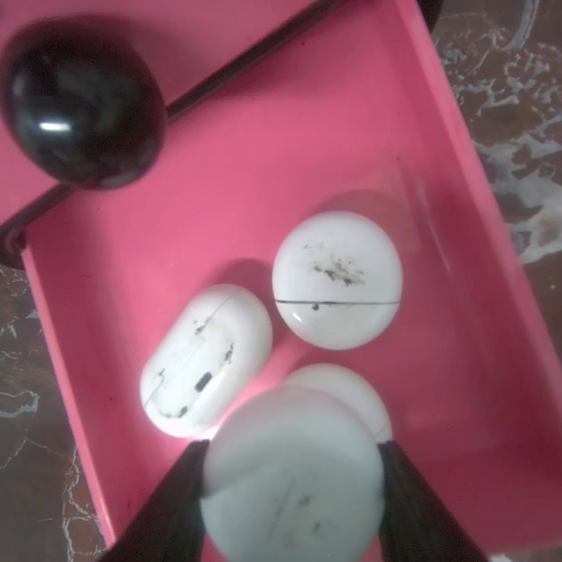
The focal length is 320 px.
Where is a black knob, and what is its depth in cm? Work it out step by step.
Position in the image: (80, 100)
Edge pixels: (18, 143), (144, 64)
Size in pixels = √((144 − 18)² + (143 − 64)²) = 149 px
Real size ≈ 2.9 cm
Distance = focal length × real size ÷ size in pixels = 320 × 2.9 ÷ 149 = 6.2 cm
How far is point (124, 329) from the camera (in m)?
0.155
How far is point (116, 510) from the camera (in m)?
0.130
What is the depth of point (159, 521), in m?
0.065
